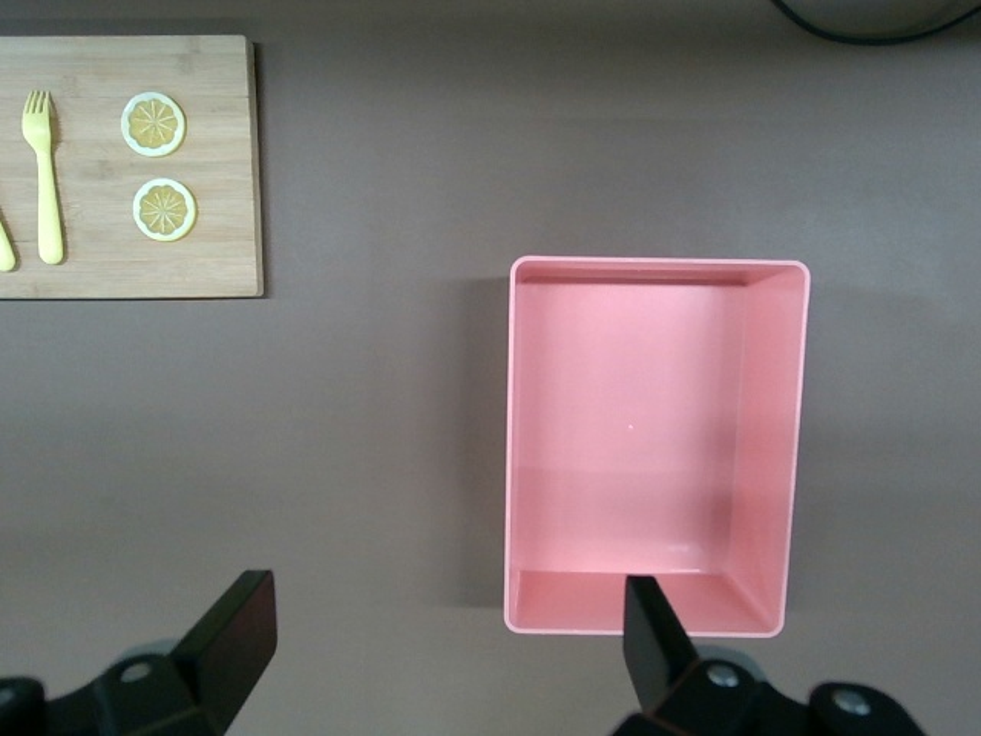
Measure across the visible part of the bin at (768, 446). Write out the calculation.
Real span ≈ 25.8 cm
Opposite edges: (508, 444), (797, 450)
Span in pixels = √((797 − 508)² + (450 − 444)²) = 289 px
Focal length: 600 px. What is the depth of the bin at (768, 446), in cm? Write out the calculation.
Depth = focal length × real span / span in pixels = 600 × 25.8 / 289 = 53.6 cm
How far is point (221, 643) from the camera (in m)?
0.119
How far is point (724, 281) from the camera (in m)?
0.570
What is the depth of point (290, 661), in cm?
62.5
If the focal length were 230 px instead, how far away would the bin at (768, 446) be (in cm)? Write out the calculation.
Depth = focal length × real span / span in pixels = 230 × 25.8 / 289 = 20.5 cm
